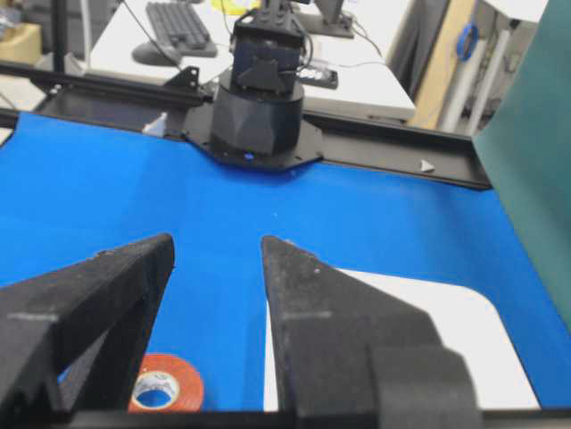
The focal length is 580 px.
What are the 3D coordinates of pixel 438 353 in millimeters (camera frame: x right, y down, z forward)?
(17, 14, 64)

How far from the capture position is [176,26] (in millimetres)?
1297

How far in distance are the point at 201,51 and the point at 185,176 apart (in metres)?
0.586

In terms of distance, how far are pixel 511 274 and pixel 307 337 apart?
661 mm

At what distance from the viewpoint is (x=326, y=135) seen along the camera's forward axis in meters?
0.921

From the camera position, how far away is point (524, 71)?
78.0 centimetres

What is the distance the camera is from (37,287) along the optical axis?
0.279 feet

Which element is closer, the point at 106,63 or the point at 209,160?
the point at 209,160

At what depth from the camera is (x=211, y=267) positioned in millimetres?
596

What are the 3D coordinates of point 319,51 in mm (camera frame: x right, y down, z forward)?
(93, -421, 1426)

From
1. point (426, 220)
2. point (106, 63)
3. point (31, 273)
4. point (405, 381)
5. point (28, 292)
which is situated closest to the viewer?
point (405, 381)

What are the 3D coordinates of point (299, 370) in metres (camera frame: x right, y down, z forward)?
(0.002, 0.016, 0.064)

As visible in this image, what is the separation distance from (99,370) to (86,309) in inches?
1.18

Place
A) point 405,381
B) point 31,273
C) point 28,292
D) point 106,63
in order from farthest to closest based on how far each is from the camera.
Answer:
point 106,63 > point 31,273 > point 28,292 > point 405,381

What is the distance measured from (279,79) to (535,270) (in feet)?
1.282

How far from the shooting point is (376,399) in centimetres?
5.8

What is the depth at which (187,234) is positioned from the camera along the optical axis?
25.08 inches

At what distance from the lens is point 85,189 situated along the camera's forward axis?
679 mm

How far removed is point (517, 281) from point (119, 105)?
62.2 centimetres

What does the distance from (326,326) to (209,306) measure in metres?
0.487

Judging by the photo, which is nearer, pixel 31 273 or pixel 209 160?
pixel 31 273

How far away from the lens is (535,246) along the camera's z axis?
2.281 ft

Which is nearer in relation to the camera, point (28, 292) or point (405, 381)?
point (405, 381)
